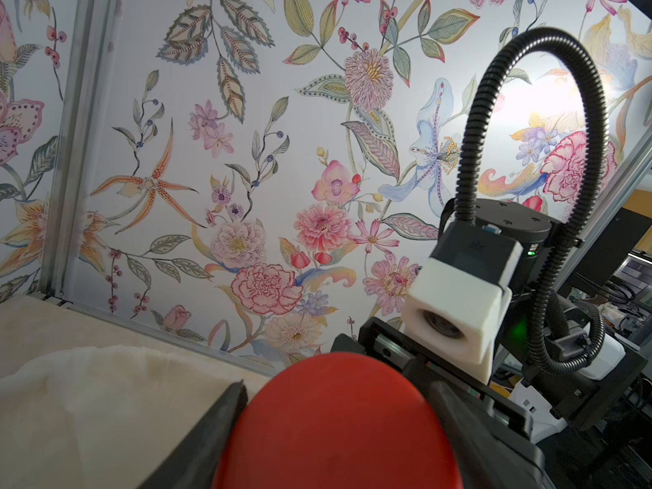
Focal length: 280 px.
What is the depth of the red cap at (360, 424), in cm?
8.1
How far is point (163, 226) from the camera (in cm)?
58.7
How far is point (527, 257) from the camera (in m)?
0.174
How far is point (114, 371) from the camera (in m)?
0.201
